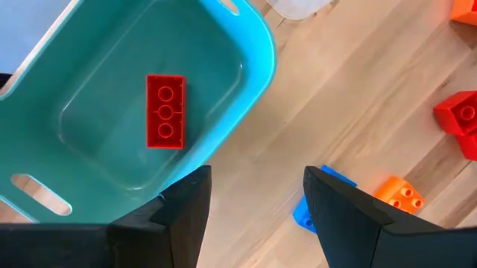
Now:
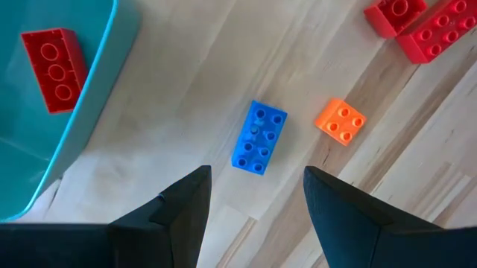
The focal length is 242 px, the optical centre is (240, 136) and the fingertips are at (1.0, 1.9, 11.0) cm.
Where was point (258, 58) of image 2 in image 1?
[336, 130]
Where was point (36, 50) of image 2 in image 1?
[154, 91]
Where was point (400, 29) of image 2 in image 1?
[466, 130]
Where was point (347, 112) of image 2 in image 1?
[410, 193]
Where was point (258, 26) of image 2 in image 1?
[342, 104]
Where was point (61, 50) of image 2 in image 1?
[176, 94]
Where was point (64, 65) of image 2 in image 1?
[174, 107]
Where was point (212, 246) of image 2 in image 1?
out of view
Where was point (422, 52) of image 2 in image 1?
out of view
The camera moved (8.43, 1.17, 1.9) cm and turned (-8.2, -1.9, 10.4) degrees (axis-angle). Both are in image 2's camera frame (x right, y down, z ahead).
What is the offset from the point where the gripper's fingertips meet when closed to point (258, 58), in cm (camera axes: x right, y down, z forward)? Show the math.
Same point in image 1: (336, 130)
Lens distortion: small
With the camera's turn undone = (336, 130) rotated by (8.2, 1.9, -10.4) degrees = (341, 76)
Shift in x = 341 - 258 = 83 px
Pixels from centre = 341 - 240 = 101 px
Depth = (focal length × move right - pixels from centre × move ahead) / shift = (242 × 8.43 - 101 × 1.9) / 83 = (2040.06 - 191.9) / 83 = 1848.16 / 83 = 22.3 cm
Right of the camera = (x - centre x) × depth / focal length = (258 - 240) × 22.3 / 242 = 1.7 cm
Down from the camera = (y - centre y) × depth / focal length = (58 - 136) × 22.3 / 242 = -7.2 cm
From the fingertips = (right, down, depth) - fingertips = (1.7, -7.2, 22.3) - (1.0, 1.9, 11.0) = (0.7, -9.1, 11.3) cm
Would the fingertips close on that exact spot? no
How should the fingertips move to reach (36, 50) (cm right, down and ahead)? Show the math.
Same point in image 1: (154, 91)
Lens distortion: small
With the camera's turn undone = (154, 91) rotated by (8.2, 1.9, -10.4) degrees = (150, 71)
Shift in x = 150 - 36 = 114 px
Pixels from centre = 150 - 240 = -90 px
Depth = (focal length × move right - pixels from centre × move ahead) / shift = (242 × 8.43 - (-90) × 1.9) / 114 = (2040.06 - (-171)) / 114 = 2211.06 / 114 = 19.4 cm
Right of the camera ≈ -16.6 cm
Down from the camera ≈ -7.0 cm
From the fingertips = (right, down, depth) - fingertips = (-16.6, -7.0, 19.4) - (1.0, 1.9, 11.0) = (-17.6, -8.9, 8.4) cm
Would the fingertips close on that exact spot? no
